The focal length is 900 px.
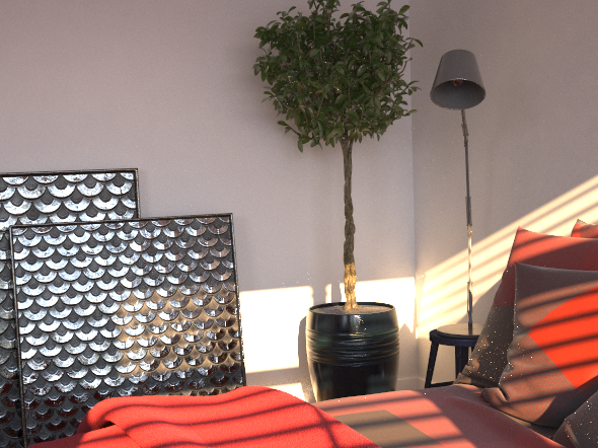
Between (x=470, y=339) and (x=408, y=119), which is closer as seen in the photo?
(x=470, y=339)

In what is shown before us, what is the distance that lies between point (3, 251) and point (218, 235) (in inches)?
38.4

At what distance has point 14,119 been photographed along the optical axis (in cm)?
396

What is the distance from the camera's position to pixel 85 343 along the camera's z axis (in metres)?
3.90

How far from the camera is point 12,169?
3.97 m

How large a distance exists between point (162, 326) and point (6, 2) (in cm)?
161

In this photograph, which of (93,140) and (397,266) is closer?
(93,140)

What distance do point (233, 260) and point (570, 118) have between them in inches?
62.9

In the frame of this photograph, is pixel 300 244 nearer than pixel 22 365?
No

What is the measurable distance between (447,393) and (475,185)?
5.98 feet

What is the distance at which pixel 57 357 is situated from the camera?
12.6 feet

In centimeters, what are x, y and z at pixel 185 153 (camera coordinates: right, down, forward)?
(-54, -34, 428)

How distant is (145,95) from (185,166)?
38 centimetres

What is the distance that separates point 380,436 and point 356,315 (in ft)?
6.20

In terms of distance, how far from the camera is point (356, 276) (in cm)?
425

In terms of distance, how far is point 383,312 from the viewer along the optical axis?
13.5 feet

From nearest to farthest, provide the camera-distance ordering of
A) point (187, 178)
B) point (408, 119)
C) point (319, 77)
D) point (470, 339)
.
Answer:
point (470, 339), point (319, 77), point (187, 178), point (408, 119)

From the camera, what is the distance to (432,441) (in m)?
2.16

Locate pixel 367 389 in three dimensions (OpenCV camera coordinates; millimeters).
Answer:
(308, 752, 4084)

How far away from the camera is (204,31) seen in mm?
4297

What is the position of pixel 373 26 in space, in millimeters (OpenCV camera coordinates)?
(322, -859, 3965)

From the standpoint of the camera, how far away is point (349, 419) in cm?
231

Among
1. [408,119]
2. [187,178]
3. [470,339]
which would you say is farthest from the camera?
[408,119]
